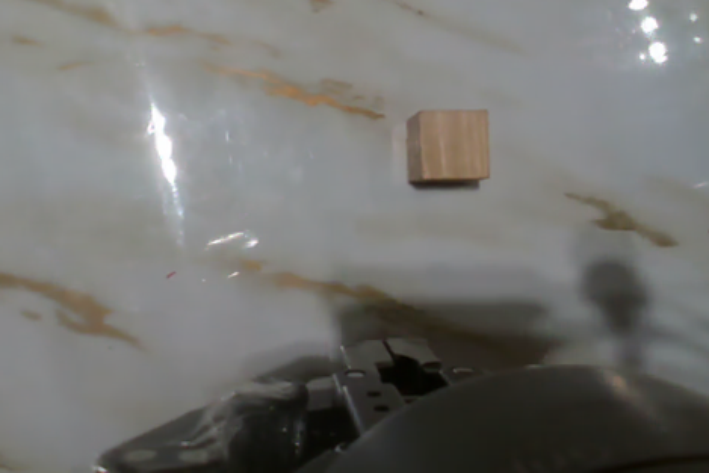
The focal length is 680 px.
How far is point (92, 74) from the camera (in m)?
0.322
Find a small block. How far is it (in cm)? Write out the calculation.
Position in the image: (446, 132)
Edges: (407, 146), (489, 146)
Apparent size = 489 - 407 = 82 px
Actual size ≈ 3.5 cm
Distance from the camera = focal length * actual size / apparent size = 680 * 3.5 / 82 = 29.0 cm
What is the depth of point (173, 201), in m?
0.322
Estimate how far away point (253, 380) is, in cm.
32.0
